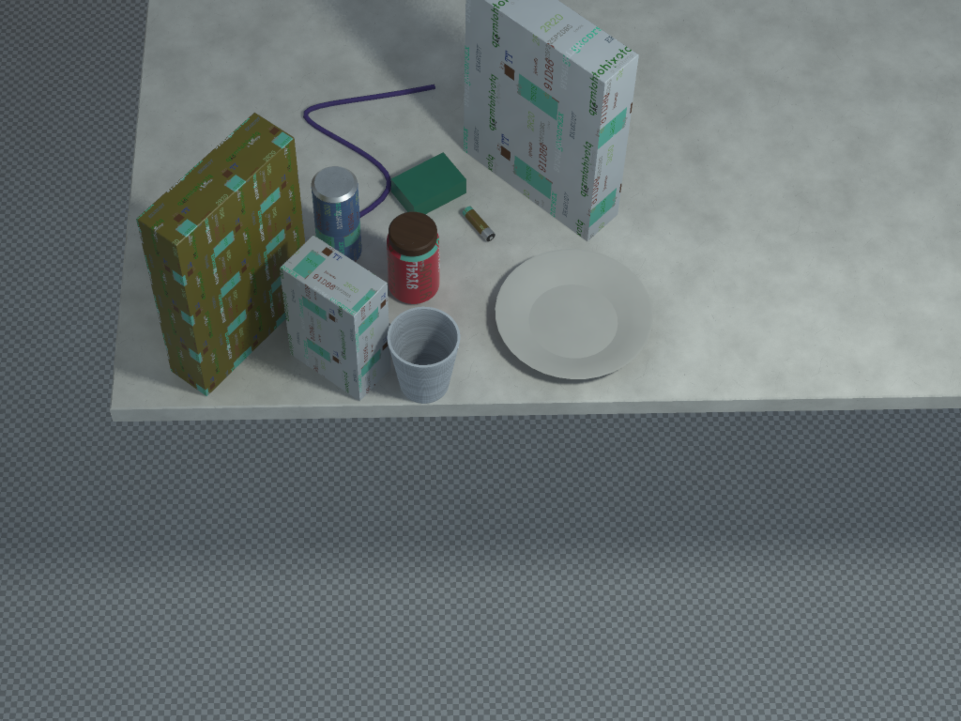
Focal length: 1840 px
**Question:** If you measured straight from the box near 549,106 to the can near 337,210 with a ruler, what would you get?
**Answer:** About 0.27 m.

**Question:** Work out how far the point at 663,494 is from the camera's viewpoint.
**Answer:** About 2.98 m.

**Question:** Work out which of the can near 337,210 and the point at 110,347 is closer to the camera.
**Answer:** The can near 337,210.

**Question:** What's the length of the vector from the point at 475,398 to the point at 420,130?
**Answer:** About 0.40 m.

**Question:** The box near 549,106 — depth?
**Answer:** About 2.09 m.

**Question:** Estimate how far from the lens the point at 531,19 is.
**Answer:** About 2.03 m.

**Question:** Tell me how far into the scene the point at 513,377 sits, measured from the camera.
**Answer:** About 2.11 m.

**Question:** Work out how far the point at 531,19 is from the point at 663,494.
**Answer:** About 1.15 m.

